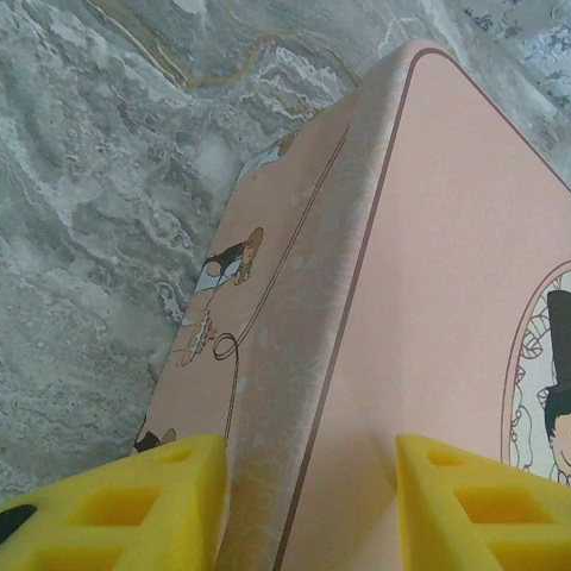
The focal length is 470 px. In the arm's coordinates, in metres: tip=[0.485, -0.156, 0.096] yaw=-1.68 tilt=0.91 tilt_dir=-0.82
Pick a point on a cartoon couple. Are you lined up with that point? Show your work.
Cartoon couple: pixel (570, 405)
Spot straight below the gripper: (303, 458)
Offset right in the picture ≈ 0.085 m
Offset up in the picture ≈ 0.007 m
Picture right, in the arm's axes = (cos(yaw), sin(yaw)) = (cos(-1.68), sin(-1.68)) = (-0.109, -0.994)
Picture up, in the arm's axes = (-sin(yaw), cos(yaw)) = (0.994, -0.109)
Move = offset right * picture right + offset up * picture up = 0.085 * (-0.109, -0.994) + 0.007 * (0.994, -0.109) = (-0.002, -0.085) m
Goal = tip + move = (0.485, -0.156) + (-0.002, -0.085) = (0.483, -0.241) m
Length of the move = sqrt((-0.002)^2 + (-0.085)^2) = 0.085 m
Lined up (within 0.02 m)? 0.085 >= 0.02, so no
